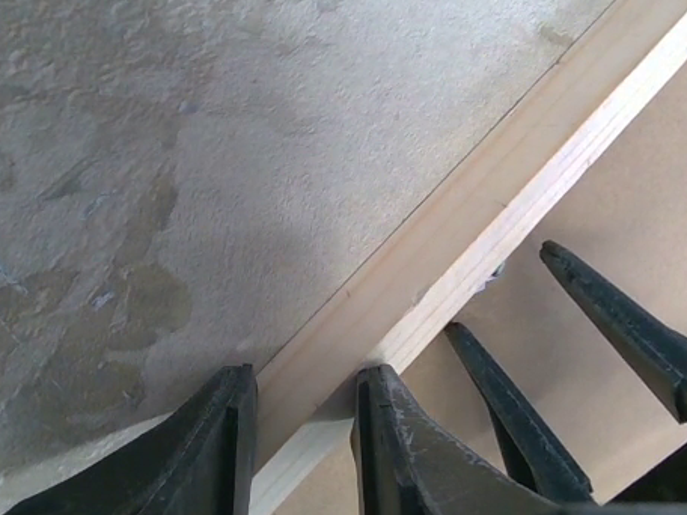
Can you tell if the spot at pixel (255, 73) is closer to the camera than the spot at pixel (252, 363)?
Yes.
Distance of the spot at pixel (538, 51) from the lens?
About 6.5 inches.
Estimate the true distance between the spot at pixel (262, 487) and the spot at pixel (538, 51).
About 5.0 inches.
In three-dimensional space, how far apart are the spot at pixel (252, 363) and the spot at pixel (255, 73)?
About 2.7 inches.
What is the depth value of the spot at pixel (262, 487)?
About 5.7 inches.
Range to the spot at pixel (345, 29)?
About 5.0 inches.
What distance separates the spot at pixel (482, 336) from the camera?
About 7.8 inches.
